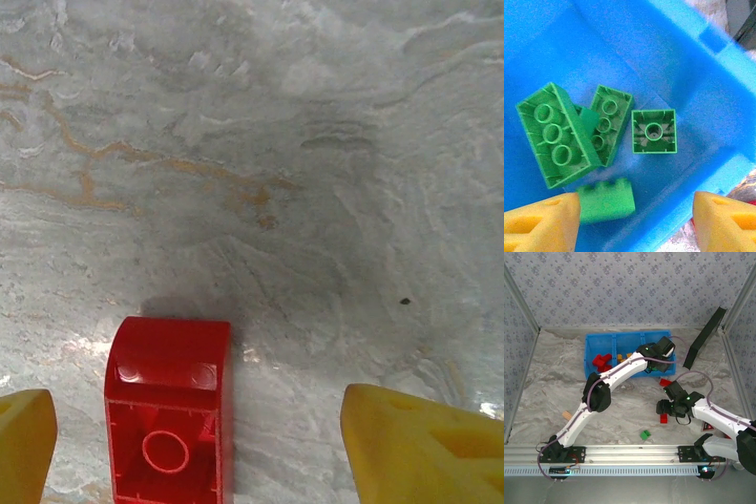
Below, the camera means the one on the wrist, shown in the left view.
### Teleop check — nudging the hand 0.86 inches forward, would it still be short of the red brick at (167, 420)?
no

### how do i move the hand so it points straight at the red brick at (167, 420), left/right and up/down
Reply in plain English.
Shift it 0.3 inches left and 0.6 inches down.

